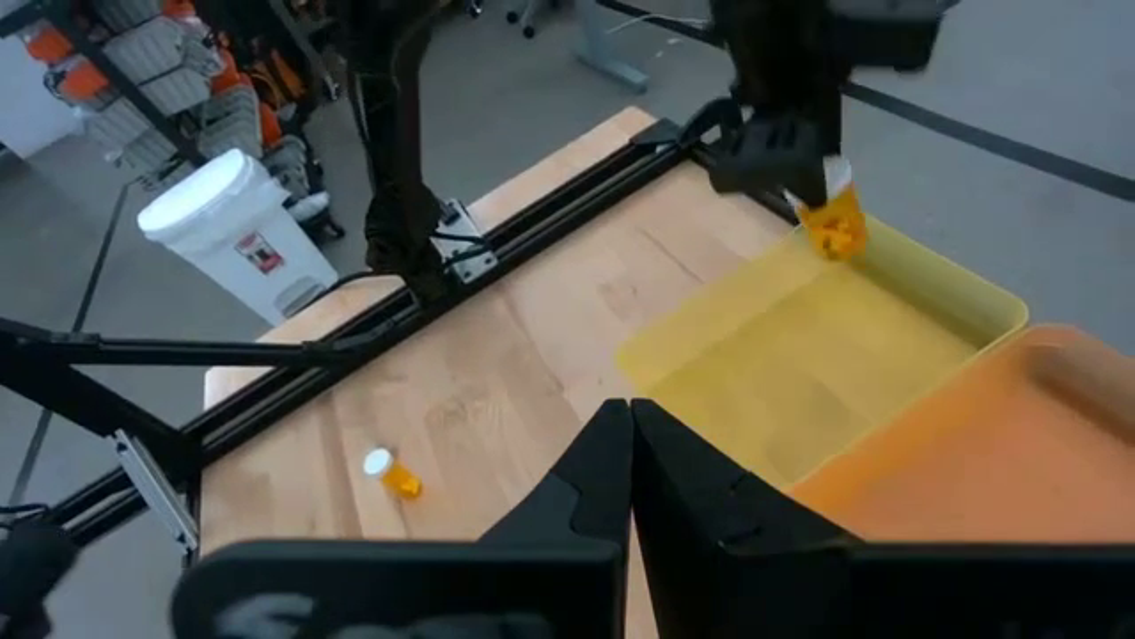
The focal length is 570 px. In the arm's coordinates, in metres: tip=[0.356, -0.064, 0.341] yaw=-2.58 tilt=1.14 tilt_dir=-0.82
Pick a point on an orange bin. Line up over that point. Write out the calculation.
Orange bin: pixel (999, 464)
Where the gripper would land: below the image
Gap right in the image ≈ 0.171 m
Gap up in the image ≈ 0.136 m
Image right, in the arm's axes = (cos(yaw), sin(yaw)) = (cos(-2.58), sin(-2.58)) = (-0.846, -0.533)
Image up, in the arm's axes = (-sin(yaw), cos(yaw)) = (0.533, -0.846)
Move = gap right * image right + gap up * image up = 0.171 * (-0.846, -0.533) + 0.136 * (0.533, -0.846) = (-0.072, -0.206) m
Target = tip + move = (0.356, -0.064) + (-0.072, -0.206) = (0.284, -0.270) m
Distance to move = sqrt((-0.072)^2 + (-0.206)^2) = 0.218 m
Lined up before moving (within 0.02 m)? 0.218 >= 0.02, so no
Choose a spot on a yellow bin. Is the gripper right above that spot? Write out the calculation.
Yellow bin: pixel (813, 339)
Where the gripper would land: below the image
Gap right in the image ≈ 0.084 m
Gap up in the image ≈ 0.274 m
Image right, in the arm's axes = (cos(yaw), sin(yaw)) = (cos(-2.58), sin(-2.58)) = (-0.846, -0.533)
Image up, in the arm's axes = (-sin(yaw), cos(yaw)) = (0.533, -0.846)
Move = gap right * image right + gap up * image up = 0.084 * (-0.846, -0.533) + 0.274 * (0.533, -0.846) = (0.075, -0.277) m
Target = tip + move = (0.356, -0.064) + (0.075, -0.277) = (0.431, -0.341) m
Distance to move = sqrt(0.075^2 + (-0.277)^2) = 0.287 m
Lined up (within 0.02 m)? 0.287 >= 0.02, so no
